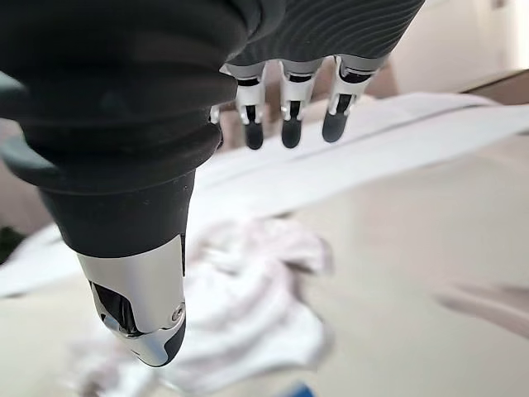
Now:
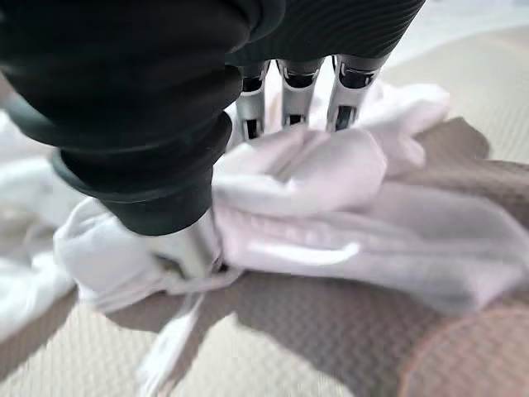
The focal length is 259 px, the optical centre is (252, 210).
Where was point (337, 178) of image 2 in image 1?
[238, 302]
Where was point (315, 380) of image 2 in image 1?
out of view
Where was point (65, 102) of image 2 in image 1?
on the gripper
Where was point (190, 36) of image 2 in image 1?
on the gripper
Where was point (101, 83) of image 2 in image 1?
on the gripper
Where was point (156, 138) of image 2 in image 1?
on the gripper
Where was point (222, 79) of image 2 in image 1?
on the gripper
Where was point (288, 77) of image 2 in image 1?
on the gripper
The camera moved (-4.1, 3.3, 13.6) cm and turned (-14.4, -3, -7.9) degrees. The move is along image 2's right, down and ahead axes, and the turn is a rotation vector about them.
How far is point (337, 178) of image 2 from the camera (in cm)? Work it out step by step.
Match in image 1: (238, 302)
Lens distortion: small
Without the rotation = (238, 302) rotated by (14.4, 3, 7.9) degrees = (245, 232)
Shift in x = 245 - 337 = -92 px
Pixels from centre = 245 - 252 = -7 px
Depth = (focal length * move right - pixels from centre * move ahead) / shift = (259 * (-4.1) - (-7) * 13.6) / (-92) = (-1061.9 - (-95.2)) / (-92) = -966.7 / (-92) = 10.5 cm
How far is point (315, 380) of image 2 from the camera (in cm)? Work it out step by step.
Match in image 1: out of view, so can't triangulate
Depth by eye: about 9.4 cm
